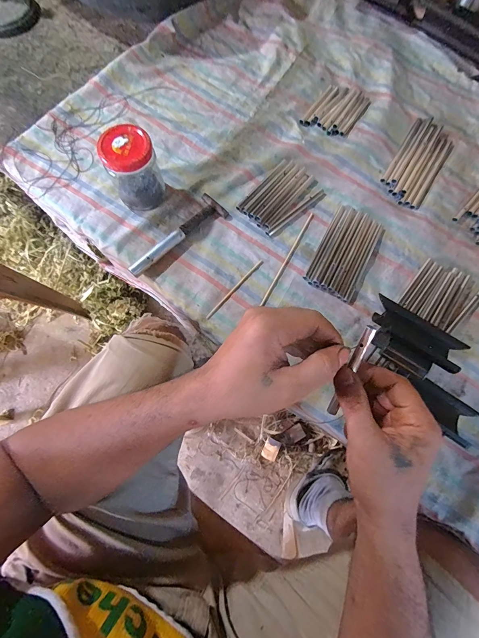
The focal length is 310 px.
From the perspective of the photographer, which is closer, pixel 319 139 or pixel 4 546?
pixel 4 546

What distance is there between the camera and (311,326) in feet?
0.761

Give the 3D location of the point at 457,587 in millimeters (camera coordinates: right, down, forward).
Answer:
(207, 256, 290)

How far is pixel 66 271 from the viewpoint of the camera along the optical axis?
0.877 meters

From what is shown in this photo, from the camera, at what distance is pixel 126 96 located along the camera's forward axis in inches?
19.61

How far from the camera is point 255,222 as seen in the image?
44.2 centimetres

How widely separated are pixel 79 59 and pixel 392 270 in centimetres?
61.9

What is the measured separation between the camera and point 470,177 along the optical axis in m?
0.454

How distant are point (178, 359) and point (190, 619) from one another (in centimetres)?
29.0

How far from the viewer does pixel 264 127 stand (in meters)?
0.484

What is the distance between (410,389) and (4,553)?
0.385 meters

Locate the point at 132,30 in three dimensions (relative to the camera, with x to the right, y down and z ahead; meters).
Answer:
(-0.190, -0.510, 0.539)

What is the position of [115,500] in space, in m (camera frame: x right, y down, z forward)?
(-0.143, 0.211, 0.353)

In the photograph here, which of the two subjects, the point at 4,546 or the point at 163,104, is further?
the point at 163,104

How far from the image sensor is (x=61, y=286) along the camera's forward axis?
0.895 metres

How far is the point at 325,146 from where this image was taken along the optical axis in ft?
1.540

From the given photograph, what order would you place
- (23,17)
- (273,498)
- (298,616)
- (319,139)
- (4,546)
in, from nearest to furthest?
(4,546) < (298,616) < (319,139) < (23,17) < (273,498)

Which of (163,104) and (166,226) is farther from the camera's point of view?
(163,104)

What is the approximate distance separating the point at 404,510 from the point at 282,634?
0.244 m

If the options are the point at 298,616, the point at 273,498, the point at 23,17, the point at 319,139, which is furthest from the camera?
the point at 273,498

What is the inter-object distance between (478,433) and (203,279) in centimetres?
39.4

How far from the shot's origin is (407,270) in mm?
422

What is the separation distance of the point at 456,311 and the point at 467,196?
0.588 feet
